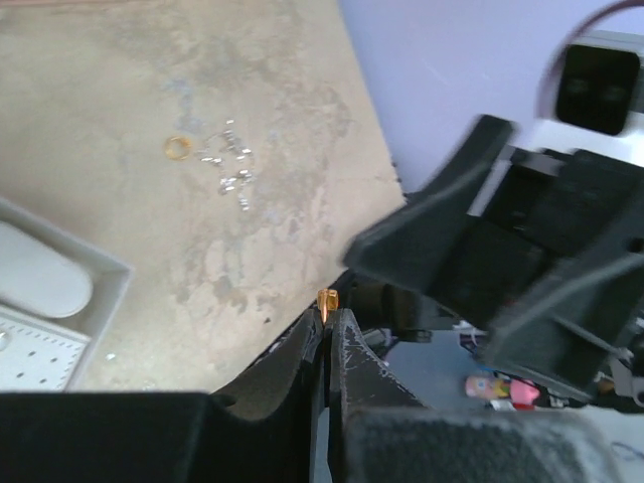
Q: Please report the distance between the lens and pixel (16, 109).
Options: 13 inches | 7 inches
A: 13 inches
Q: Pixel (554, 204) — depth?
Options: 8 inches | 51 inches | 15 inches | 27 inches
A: 8 inches
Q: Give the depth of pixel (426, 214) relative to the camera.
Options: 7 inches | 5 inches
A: 7 inches
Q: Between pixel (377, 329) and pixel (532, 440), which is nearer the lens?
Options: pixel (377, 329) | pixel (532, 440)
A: pixel (532, 440)
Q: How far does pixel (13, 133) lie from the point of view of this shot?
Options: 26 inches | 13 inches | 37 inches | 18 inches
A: 13 inches
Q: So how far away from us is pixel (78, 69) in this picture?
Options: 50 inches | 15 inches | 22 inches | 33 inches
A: 15 inches
